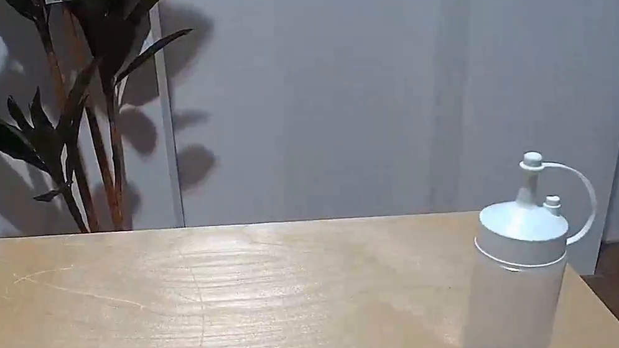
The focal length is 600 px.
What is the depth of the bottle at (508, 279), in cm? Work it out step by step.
Actual span ≈ 4.9 cm
Edges: (472, 268), (558, 295)
Span in pixels = √((558 − 472)² + (295 − 268)²) = 90 px
Distance = focal length × actual span ÷ span in pixels = 600 × 4.9 ÷ 90 = 32.7 cm
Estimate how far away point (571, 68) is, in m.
1.58
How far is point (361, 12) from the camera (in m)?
1.68
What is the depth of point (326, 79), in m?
1.76
